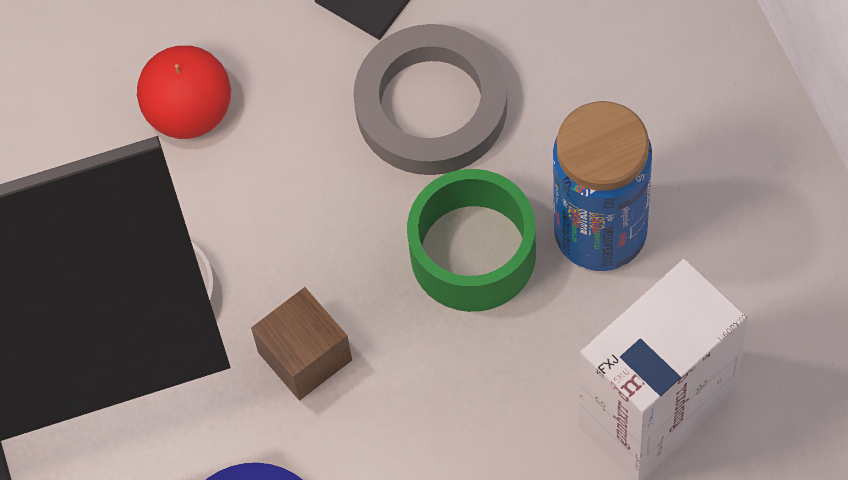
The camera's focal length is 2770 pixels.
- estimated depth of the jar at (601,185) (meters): 1.88
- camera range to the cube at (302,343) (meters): 1.95
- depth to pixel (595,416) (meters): 1.91
